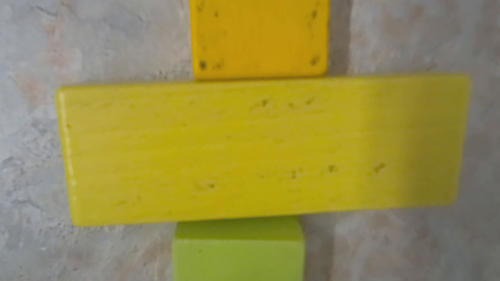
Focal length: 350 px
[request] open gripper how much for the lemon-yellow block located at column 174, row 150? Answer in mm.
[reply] 29
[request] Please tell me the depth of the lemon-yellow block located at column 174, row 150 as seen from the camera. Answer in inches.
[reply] 3.1
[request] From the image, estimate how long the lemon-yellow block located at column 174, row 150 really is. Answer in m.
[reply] 0.091
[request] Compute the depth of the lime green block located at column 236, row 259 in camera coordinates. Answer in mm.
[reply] 80
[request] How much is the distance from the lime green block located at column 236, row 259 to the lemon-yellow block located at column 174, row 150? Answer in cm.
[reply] 2.7
